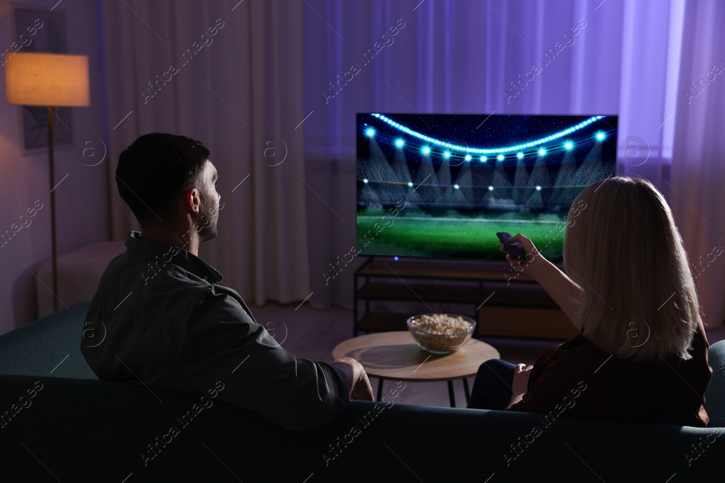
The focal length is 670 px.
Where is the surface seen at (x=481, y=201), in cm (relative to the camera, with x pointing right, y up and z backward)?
(66, 22, -373)

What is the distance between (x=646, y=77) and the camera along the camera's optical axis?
3.94 meters

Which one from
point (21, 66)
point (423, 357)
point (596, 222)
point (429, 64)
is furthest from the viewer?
point (429, 64)

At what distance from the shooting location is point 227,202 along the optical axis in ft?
14.7

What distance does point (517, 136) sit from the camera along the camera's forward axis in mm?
3600

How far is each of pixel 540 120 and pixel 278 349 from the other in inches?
104

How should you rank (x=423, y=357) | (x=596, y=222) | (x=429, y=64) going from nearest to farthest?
1. (x=596, y=222)
2. (x=423, y=357)
3. (x=429, y=64)

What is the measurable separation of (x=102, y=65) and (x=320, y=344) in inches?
98.1

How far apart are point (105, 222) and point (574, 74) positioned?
129 inches

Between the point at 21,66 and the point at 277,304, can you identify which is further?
the point at 277,304

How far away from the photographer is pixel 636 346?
1.35 meters

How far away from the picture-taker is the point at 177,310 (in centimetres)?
133

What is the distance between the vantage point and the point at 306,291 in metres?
4.52

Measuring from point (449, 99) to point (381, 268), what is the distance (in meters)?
1.14

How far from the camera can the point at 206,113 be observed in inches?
175

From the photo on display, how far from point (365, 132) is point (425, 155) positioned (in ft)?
1.16

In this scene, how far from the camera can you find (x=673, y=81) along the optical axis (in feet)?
13.0

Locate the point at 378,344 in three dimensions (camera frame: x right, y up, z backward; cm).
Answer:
(6, -42, -272)

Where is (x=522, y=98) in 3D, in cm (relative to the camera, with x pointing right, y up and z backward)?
(97, 87, -408)

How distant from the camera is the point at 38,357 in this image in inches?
77.3

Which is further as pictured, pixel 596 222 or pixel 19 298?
pixel 19 298

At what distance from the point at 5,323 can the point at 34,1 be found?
6.05ft

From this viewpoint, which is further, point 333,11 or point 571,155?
point 333,11
